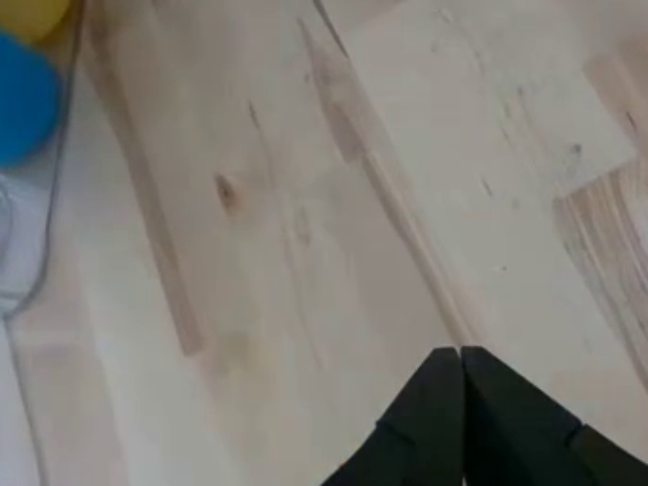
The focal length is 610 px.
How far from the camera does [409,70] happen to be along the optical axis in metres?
0.286

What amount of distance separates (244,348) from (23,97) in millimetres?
187

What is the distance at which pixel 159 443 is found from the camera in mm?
287

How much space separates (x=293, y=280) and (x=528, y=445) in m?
0.218

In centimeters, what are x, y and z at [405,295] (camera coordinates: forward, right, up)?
(25.8, 3.5, -2.3)

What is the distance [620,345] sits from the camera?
21.7cm

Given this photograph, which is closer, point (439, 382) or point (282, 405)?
point (439, 382)

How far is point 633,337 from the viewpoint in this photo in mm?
216

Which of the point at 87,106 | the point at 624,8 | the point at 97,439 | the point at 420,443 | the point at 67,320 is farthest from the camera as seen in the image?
the point at 87,106

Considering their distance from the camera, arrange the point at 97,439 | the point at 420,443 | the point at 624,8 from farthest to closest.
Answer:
the point at 97,439, the point at 624,8, the point at 420,443

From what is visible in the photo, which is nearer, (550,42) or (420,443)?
(420,443)

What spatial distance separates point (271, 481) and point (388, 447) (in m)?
0.210

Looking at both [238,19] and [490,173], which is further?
[238,19]

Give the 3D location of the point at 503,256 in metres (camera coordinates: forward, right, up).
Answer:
(0.245, 0.074, -0.005)

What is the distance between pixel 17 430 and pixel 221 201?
0.503 ft

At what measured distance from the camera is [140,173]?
13.21 inches

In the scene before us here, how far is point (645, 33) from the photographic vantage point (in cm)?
24.4

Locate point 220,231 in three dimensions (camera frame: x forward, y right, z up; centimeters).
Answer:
(30.5, -4.9, 0.5)

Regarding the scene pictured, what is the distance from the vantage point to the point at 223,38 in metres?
0.337

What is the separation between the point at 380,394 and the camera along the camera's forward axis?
0.823ft

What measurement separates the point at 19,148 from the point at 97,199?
5.8cm

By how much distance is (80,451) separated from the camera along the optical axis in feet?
0.996

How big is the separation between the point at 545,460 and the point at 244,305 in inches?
9.18
